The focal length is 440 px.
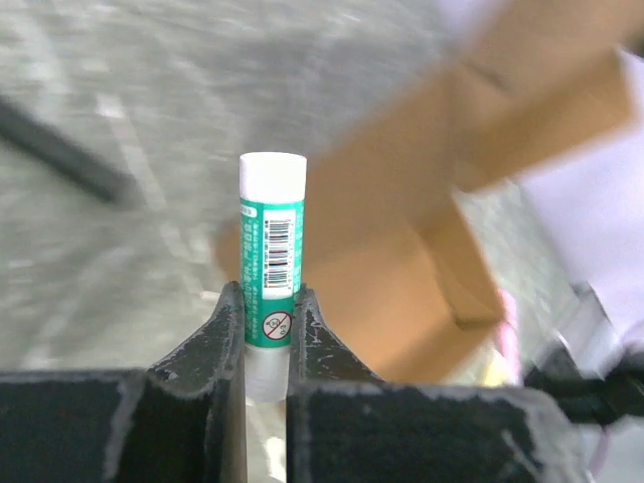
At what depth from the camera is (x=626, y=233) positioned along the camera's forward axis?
2.337ft

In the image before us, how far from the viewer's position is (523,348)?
1.914ft

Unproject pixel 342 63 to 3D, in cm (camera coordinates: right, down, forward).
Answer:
(2.4, -21.4, 52.7)

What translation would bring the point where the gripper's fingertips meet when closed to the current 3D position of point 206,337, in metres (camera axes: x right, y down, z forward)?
(-0.011, 0.003, -0.053)

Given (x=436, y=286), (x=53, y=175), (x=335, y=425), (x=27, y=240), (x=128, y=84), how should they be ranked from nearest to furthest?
(x=335, y=425) → (x=27, y=240) → (x=53, y=175) → (x=128, y=84) → (x=436, y=286)

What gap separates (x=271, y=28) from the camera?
1.531ft

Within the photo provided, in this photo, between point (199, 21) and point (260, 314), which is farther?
point (199, 21)

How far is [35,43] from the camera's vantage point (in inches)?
11.90

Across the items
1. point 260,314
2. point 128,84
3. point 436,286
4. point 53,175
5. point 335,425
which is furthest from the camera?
point 436,286

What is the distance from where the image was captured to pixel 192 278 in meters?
0.33

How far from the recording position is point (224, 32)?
421mm

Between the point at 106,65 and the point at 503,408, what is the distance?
0.38 metres

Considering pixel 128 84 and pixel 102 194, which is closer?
pixel 102 194

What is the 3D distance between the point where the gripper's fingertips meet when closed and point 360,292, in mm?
287

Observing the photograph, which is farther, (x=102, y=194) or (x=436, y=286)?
(x=436, y=286)

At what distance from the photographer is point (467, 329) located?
48.9cm

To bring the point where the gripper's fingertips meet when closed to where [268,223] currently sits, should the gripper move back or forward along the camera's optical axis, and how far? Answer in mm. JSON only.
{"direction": "back", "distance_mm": 30}

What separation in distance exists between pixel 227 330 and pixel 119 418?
0.07 m

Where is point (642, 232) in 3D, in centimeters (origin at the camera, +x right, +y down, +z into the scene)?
(49.5, -1.3, 69.7)

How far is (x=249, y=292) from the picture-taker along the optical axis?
4.93 inches

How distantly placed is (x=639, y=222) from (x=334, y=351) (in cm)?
77.8

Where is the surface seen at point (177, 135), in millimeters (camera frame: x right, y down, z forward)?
(-120, -88, 354)

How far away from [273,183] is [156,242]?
0.23 meters

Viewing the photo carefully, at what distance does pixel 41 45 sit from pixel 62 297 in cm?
18.8

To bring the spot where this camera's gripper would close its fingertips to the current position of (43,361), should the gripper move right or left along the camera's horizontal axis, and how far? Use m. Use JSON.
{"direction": "left", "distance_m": 0.153}

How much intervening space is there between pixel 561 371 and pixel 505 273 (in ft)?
0.49

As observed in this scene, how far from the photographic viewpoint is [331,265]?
1.359 feet
